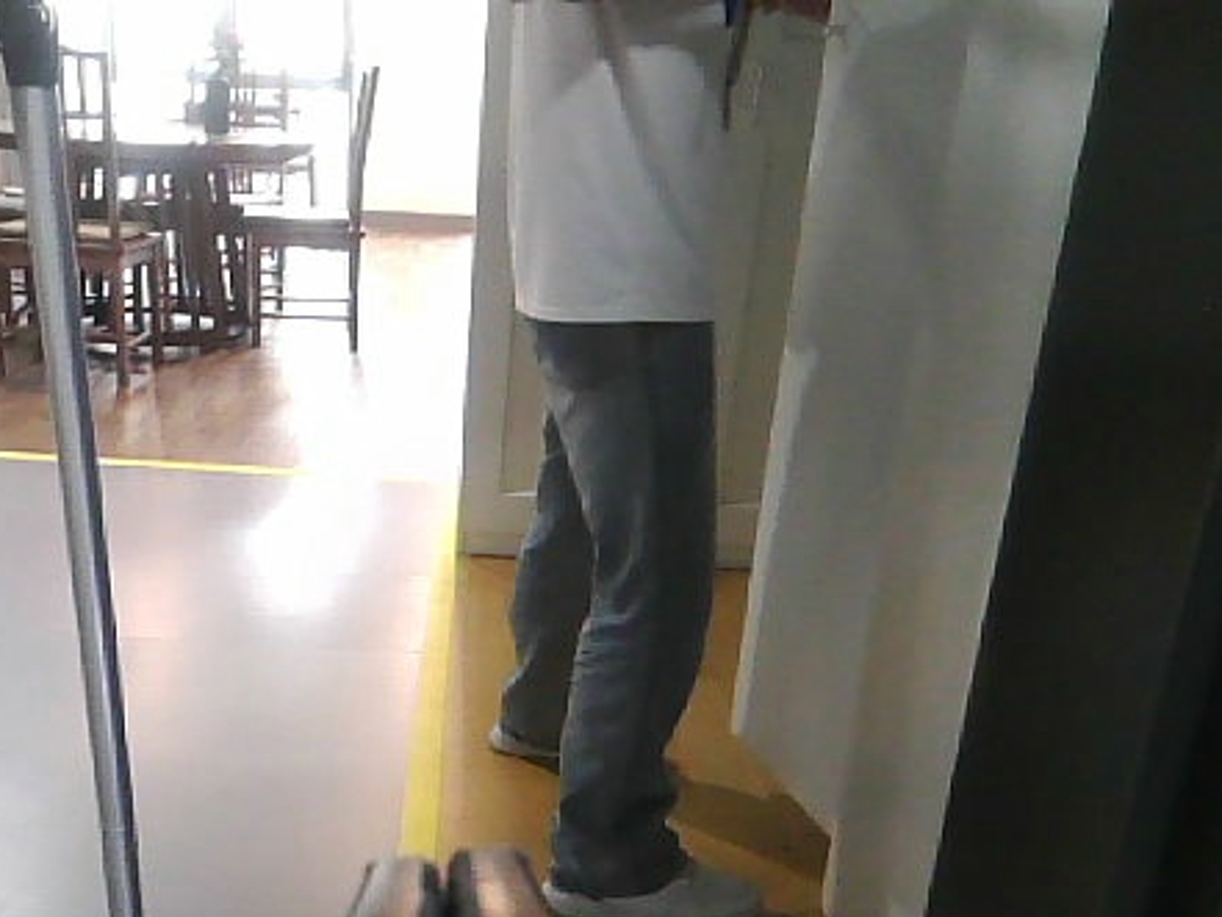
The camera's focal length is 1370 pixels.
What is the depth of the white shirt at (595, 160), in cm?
146.8
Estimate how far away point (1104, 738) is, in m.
0.96
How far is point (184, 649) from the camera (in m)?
2.52
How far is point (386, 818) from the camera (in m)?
1.99
